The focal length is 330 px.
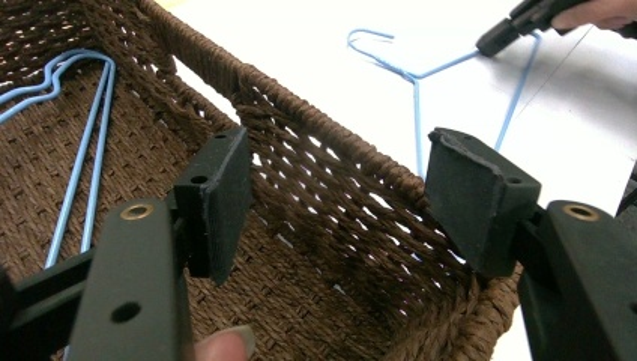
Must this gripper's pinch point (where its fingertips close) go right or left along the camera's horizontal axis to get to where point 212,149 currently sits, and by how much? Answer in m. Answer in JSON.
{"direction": "left", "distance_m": 0.035}

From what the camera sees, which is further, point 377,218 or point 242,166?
point 377,218

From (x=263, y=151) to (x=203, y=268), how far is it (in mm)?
112

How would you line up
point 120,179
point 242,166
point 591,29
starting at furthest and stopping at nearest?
1. point 591,29
2. point 120,179
3. point 242,166

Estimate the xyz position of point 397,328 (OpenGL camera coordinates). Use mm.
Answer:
(45, -85, -186)

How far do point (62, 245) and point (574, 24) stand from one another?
1.554 feet

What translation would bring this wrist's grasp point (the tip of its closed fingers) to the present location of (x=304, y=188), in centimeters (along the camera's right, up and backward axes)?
(-1.2, -0.9, -6.9)

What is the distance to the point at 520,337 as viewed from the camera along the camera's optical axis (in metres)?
0.206

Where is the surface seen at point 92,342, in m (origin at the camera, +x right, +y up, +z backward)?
(-0.033, -0.024, -0.047)

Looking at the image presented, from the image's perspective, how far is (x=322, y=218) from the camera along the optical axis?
177 mm

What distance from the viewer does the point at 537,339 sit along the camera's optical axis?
66 mm

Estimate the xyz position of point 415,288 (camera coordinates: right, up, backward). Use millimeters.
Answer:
(45, -50, -152)

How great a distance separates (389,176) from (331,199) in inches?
1.73

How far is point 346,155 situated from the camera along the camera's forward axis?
0.462 ft

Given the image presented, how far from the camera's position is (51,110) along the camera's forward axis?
0.908 ft

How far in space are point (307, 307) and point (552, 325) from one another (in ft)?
0.514

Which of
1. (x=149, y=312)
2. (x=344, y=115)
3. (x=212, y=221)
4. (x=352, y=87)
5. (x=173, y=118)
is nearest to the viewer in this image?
(x=149, y=312)

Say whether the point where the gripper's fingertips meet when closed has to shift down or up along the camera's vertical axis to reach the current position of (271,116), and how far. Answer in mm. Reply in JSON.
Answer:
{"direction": "up", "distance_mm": 29}

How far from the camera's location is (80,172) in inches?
9.44

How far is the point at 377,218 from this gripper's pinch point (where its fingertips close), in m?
0.050

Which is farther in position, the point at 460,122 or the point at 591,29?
the point at 591,29

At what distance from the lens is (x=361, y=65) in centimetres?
36.3

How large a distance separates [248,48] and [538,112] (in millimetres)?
320

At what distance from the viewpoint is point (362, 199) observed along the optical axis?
0.484ft

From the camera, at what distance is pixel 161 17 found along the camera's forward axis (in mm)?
192

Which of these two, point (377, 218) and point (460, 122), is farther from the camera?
point (460, 122)

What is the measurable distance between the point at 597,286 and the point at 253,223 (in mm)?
203
